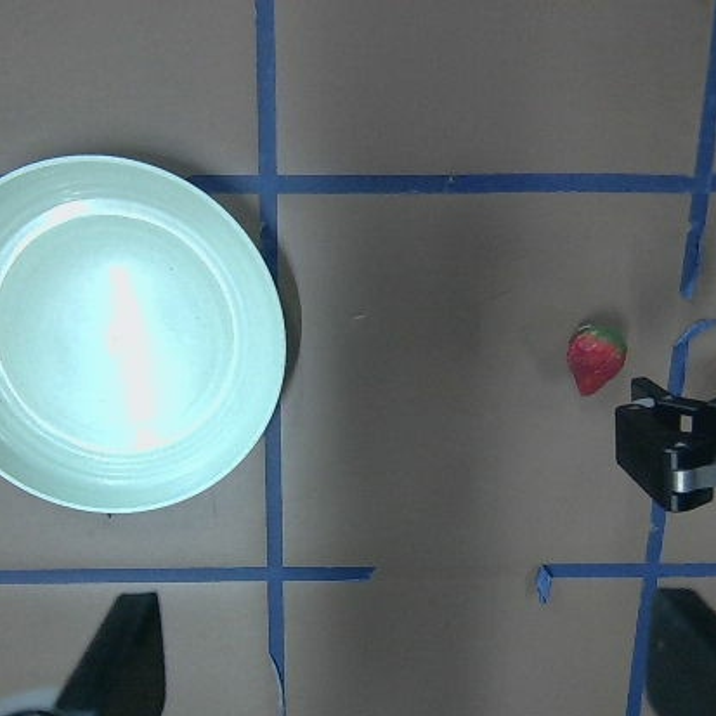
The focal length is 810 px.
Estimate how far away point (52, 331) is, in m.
0.457
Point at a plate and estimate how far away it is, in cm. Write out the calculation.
Position in the image: (101, 328)
Endpoints: (102, 156), (102, 510)
Size in pixels = 510 - 156 = 354 px
True size ≈ 19.6 cm
Distance = focal length * true size / size in pixels = 810 * 19.6 / 354 = 44.8 cm
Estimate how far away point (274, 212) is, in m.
0.447
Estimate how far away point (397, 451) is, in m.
0.488
